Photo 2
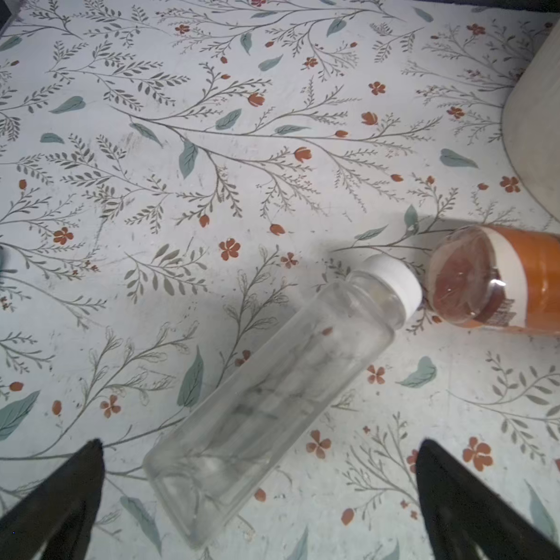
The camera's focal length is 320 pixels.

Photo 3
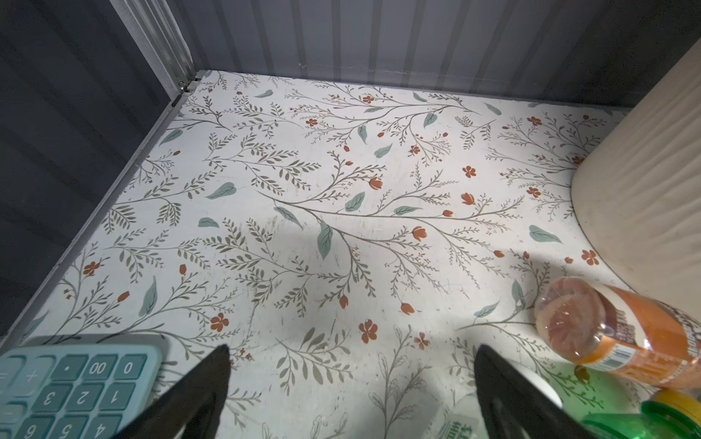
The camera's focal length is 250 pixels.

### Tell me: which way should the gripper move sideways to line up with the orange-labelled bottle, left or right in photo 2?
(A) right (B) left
(A) right

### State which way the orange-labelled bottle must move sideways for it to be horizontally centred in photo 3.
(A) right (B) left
(B) left

